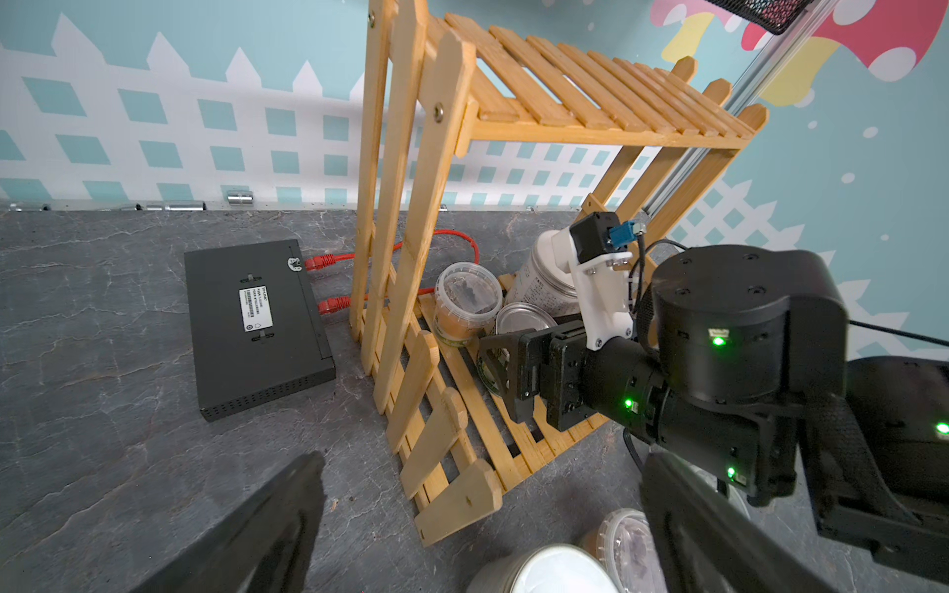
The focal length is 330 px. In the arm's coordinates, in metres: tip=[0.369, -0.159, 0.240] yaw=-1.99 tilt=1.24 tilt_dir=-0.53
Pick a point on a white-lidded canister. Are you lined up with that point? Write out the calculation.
White-lidded canister: at (545, 289)
Going straight down, the gripper lands at: (391, 566)
Error right in the image ~ 0.115 m
Error up in the image ~ 0.213 m
Image right, in the arm's axes = (cos(yaw), sin(yaw)) = (cos(-1.99), sin(-1.99)) = (-0.407, -0.913)
Image up, in the arm's axes = (-sin(yaw), cos(yaw)) = (0.913, -0.407)
Move = error right * image right + error up * image up = 0.115 * (-0.407, -0.913) + 0.213 * (0.913, -0.407) = (0.148, -0.192) m
Target = tip + move = (0.369, -0.159) + (0.148, -0.192) = (0.517, -0.351) m
Length of the move = sqrt(0.148**2 + (-0.192)**2) = 0.242 m
Lined up (within 0.02 m)? 0.242 >= 0.02, so no
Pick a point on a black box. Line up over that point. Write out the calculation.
Black box: at (258, 336)
Going straight down, the gripper lands at: (391, 566)
Error right in the image ~ -0.146 m
Error up in the image ~ 0.146 m
Image right, in the arm's axes = (cos(yaw), sin(yaw)) = (cos(-1.99), sin(-1.99)) = (-0.407, -0.913)
Image up, in the arm's axes = (-sin(yaw), cos(yaw)) = (0.913, -0.407)
Move = error right * image right + error up * image up = -0.146 * (-0.407, -0.913) + 0.146 * (0.913, -0.407) = (0.193, 0.074) m
Target = tip + move = (0.369, -0.159) + (0.193, 0.074) = (0.562, -0.085) m
Length of the move = sqrt(0.193**2 + 0.074**2) = 0.207 m
Lined up before moving (within 0.02 m)? 0.207 >= 0.02, so no
